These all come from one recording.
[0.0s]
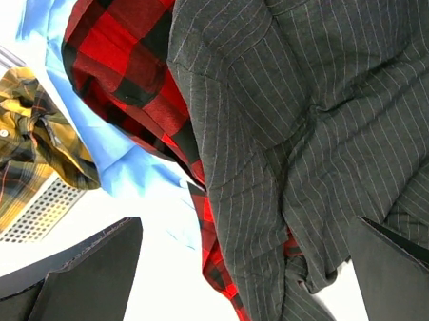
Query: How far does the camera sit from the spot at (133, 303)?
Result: It's roughly 0.571 m from the lens.
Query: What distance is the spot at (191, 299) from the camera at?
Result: It's roughly 0.529 m from the lens.
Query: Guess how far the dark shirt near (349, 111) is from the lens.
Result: It's 0.406 m away.
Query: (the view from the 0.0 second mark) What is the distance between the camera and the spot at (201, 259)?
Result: Somewhere near 0.545 m.
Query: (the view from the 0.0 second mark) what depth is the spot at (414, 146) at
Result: Around 0.408 m.
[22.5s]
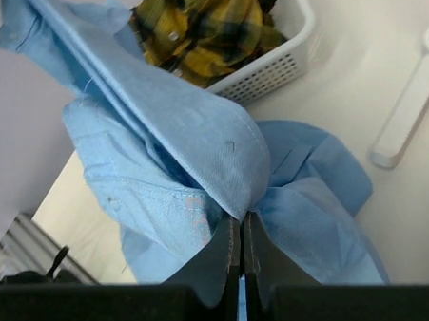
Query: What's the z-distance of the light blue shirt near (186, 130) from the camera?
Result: That's 0.156 m.
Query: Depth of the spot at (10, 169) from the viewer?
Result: Somewhere near 0.755 m.
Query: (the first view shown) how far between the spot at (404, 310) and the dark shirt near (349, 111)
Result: approx 0.344 m
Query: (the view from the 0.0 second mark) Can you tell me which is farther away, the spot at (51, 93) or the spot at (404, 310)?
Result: The more distant is the spot at (51, 93).
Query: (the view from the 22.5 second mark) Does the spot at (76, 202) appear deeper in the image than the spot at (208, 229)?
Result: yep
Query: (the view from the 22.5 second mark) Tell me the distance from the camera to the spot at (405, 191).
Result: I'd say 0.418 m.
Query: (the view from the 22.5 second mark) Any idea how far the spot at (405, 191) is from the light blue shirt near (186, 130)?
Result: About 0.356 m, straight-line.
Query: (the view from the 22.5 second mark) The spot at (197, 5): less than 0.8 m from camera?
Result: yep
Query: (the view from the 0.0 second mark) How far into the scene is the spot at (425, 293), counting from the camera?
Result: Looks like 0.080 m.
